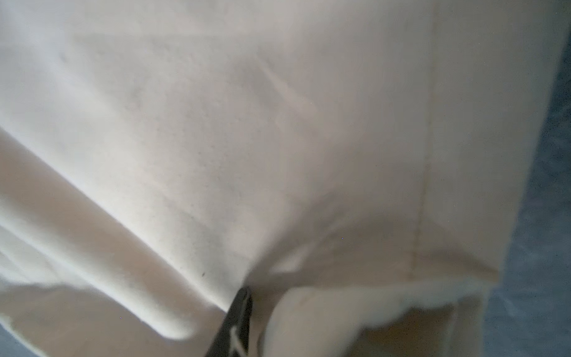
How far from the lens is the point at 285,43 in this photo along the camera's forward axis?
0.060 metres

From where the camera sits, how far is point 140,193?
78 millimetres

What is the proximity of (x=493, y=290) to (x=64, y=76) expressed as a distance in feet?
0.515

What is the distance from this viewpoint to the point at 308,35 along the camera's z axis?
59 mm

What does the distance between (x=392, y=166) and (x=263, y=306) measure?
7.6cm

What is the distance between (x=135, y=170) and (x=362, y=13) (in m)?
0.087

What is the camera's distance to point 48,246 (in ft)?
0.274

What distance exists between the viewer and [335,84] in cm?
6.3

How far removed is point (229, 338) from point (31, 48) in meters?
0.108

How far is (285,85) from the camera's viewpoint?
6.4 centimetres

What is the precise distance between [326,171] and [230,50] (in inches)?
1.82

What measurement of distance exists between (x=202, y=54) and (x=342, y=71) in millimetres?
41

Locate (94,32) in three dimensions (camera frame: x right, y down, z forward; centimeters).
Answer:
(-5.8, -4.1, 6.0)

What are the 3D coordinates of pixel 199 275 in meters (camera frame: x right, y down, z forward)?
(-0.040, 0.042, 0.094)

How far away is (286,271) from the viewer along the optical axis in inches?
3.44

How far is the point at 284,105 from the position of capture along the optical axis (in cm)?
6.6

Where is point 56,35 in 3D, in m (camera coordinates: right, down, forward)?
(-0.072, -0.042, 0.061)

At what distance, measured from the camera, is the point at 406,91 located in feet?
0.206
